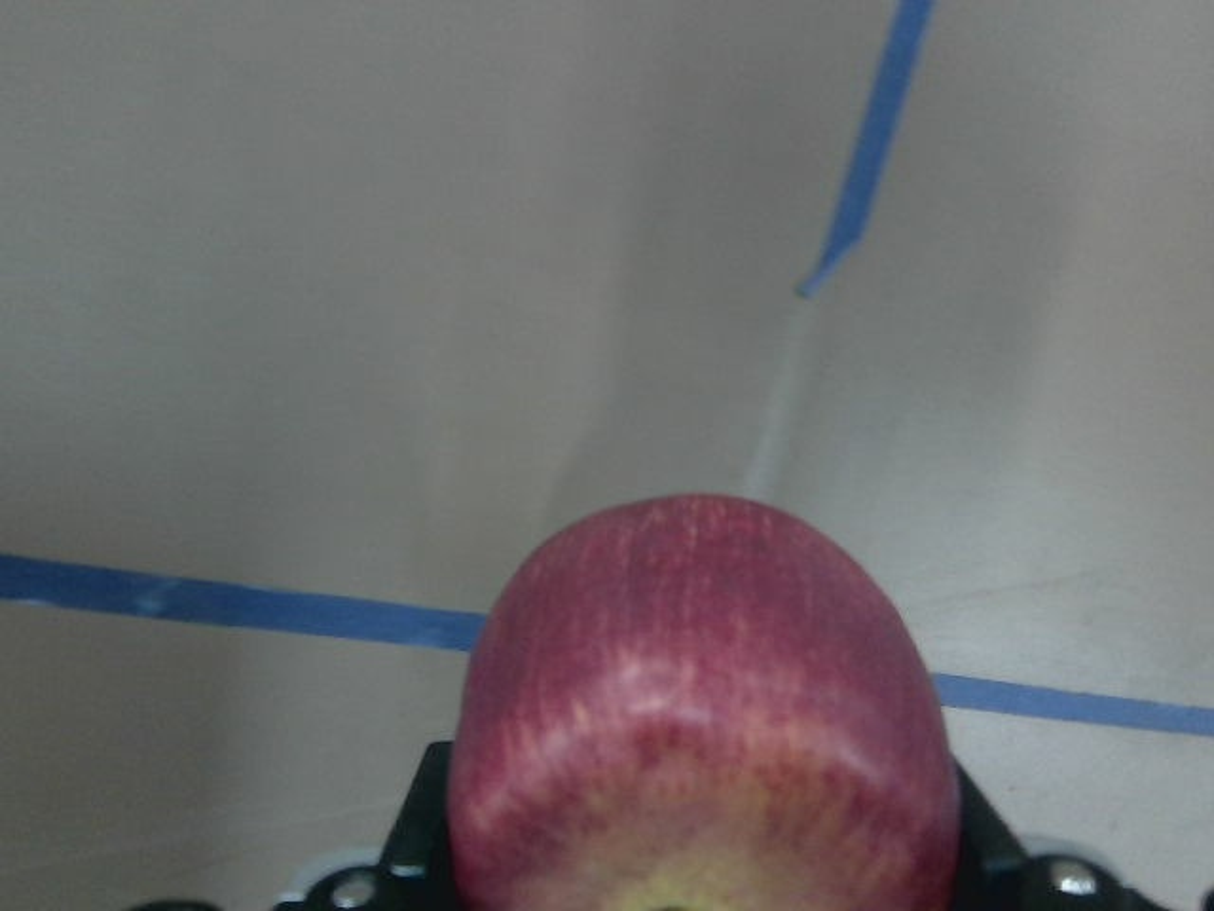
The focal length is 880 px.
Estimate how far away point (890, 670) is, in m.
0.13
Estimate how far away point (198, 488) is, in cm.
19.0
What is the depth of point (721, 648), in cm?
12.0
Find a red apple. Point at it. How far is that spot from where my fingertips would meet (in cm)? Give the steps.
Where the fingertips would meet: at (680, 774), depth ~ 16.0 cm
Red apple: at (702, 729), depth ~ 11.4 cm
Forward = object depth - fingertip depth = 11.4 - 16.0 = -4.6 cm
Right of the fingertips ~ -0.1 cm
Down from the fingertips ~ -2.2 cm
Total distance = sqrt(forward**2 + right**2 + down**2) = sqrt((-4.6)**2 + (-0.1)**2 + (-2.2)**2) = 5.1 cm
